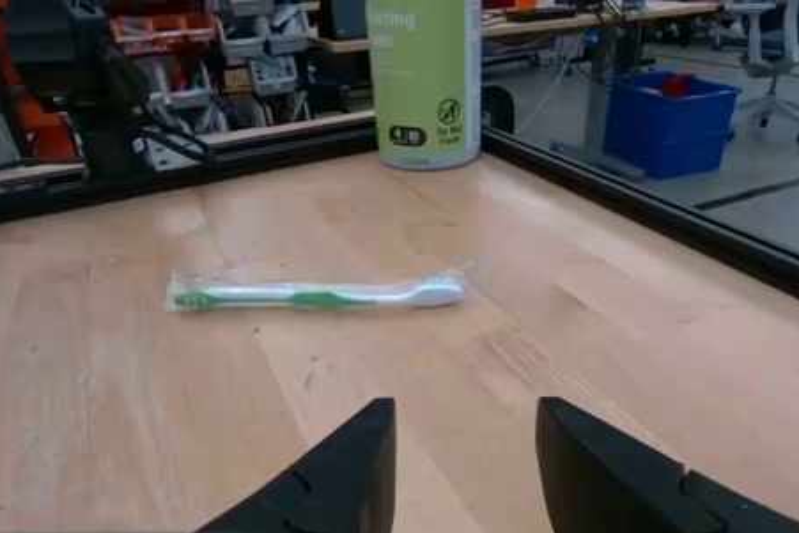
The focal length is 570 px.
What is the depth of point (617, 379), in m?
0.290
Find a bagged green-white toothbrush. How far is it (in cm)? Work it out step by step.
Pixel: (197, 293)
Endpoints: (169, 293), (464, 289)
Span in the image = √((464 - 169)² + (293 - 289)²) = 295 px
Actual span ≈ 19.9 cm
Depth = focal length · actual span / span in the image = 570 · 19.9 / 295 = 38.5 cm
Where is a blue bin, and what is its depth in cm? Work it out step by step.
Pixel: (665, 133)
Endpoints: (609, 113), (726, 139)
Span in the image = √((726 - 609)² + (139 - 113)²) = 120 px
Actual span ≈ 54.9 cm
Depth = focal length · actual span / span in the image = 570 · 54.9 / 120 = 260.8 cm
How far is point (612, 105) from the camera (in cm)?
277.8
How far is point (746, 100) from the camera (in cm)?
336.7
